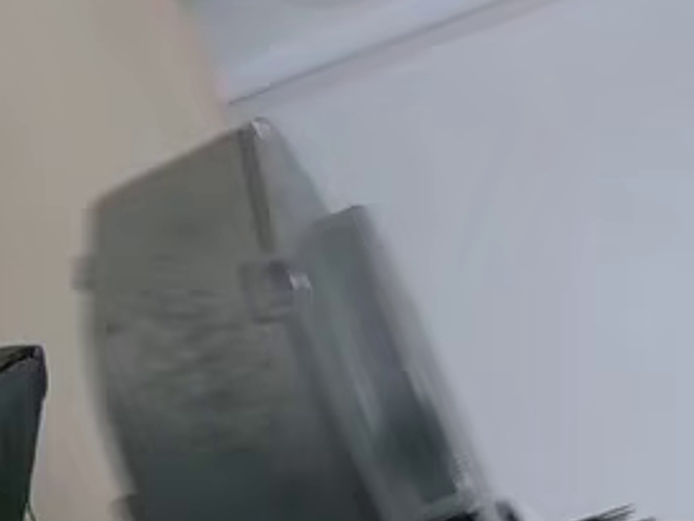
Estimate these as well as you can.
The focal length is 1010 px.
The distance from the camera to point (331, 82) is 100.1 centimetres.
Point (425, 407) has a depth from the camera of 12.6 centimetres.
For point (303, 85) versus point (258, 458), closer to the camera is point (258, 458).
